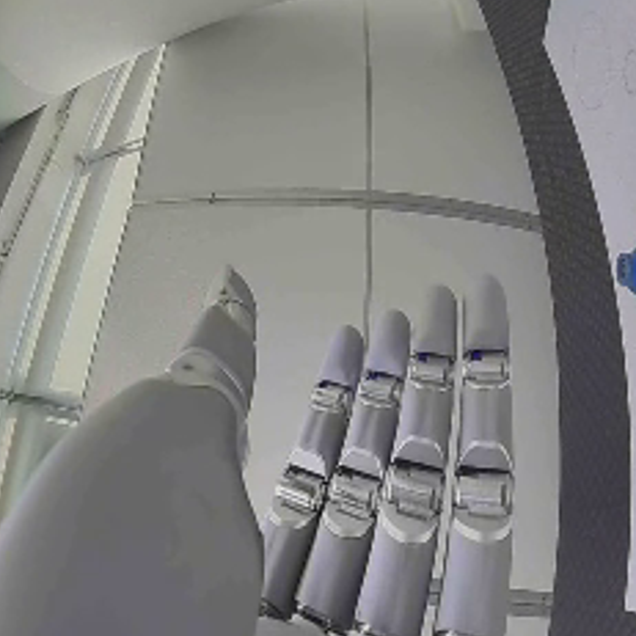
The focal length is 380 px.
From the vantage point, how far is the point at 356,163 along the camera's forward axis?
48.57 inches

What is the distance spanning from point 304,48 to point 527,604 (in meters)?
1.687

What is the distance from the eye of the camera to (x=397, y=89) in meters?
1.329

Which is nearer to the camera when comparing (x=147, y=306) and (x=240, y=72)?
(x=147, y=306)

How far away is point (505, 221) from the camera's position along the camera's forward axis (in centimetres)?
113.7

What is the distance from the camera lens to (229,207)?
1236 millimetres

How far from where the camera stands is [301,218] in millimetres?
1189

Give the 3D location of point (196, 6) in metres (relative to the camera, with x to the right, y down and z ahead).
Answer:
(-0.418, -1.041, 1.321)

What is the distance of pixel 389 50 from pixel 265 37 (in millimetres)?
519

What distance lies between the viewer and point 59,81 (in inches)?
53.33

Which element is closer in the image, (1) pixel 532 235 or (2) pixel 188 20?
(1) pixel 532 235

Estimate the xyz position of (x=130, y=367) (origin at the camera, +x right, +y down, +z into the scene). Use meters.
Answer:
(-0.598, 0.117, 1.093)

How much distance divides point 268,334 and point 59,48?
1.363 meters

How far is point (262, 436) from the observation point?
3.165ft

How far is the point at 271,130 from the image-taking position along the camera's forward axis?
1320mm

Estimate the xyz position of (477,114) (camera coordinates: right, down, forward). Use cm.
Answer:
(58.8, -58.6, 127.5)

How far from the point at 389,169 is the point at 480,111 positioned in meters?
0.422

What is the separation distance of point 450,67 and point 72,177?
1.948 meters

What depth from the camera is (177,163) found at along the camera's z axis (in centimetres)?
133.0

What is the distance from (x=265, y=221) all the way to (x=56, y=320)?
1.194 m
